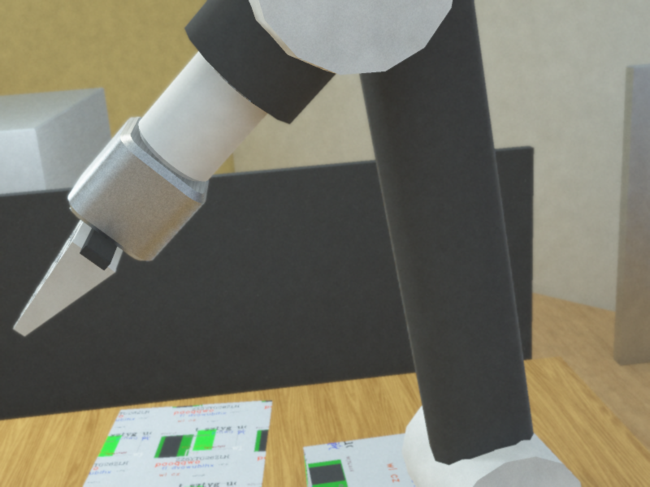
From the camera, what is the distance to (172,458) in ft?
3.104

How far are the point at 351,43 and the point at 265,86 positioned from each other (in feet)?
0.163

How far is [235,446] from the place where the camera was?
964 mm

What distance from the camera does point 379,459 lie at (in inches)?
31.88

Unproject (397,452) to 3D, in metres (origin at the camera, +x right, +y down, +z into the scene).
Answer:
(0.077, 0.221, 0.820)

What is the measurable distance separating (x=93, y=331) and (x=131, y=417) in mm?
202

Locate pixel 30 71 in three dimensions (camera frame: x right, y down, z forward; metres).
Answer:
(-1.530, -0.897, 4.034)

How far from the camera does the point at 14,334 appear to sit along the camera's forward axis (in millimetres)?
1185

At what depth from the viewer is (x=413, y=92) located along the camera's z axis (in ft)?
1.431

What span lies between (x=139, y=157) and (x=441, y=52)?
174mm

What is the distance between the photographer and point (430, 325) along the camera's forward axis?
1.610 feet

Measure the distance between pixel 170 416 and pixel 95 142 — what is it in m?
1.408

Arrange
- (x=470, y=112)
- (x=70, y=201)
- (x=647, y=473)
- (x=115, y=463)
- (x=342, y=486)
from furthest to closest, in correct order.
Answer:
1. (x=115, y=463)
2. (x=647, y=473)
3. (x=342, y=486)
4. (x=470, y=112)
5. (x=70, y=201)

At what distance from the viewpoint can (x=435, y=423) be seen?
52.5cm

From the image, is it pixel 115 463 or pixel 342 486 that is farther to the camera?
pixel 115 463

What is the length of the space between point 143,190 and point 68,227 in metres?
0.801

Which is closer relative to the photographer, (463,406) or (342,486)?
(463,406)

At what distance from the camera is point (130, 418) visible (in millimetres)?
1049

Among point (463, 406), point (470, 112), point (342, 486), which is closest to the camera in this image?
point (470, 112)

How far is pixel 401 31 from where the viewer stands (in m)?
0.353

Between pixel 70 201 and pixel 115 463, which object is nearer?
pixel 70 201

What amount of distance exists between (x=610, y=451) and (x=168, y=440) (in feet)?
1.760

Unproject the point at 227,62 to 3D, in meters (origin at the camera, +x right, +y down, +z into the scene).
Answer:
(-0.047, -0.086, 0.370)
